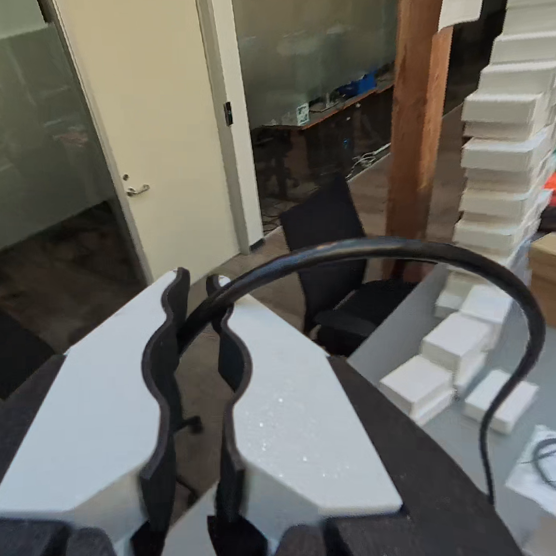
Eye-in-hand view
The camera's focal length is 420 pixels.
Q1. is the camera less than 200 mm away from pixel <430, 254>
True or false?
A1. True.

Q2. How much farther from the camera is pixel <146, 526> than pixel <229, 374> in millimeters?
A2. 835 mm.

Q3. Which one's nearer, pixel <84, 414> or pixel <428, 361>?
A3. Pixel <84, 414>.

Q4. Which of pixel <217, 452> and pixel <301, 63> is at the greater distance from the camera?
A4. Pixel <301, 63>.

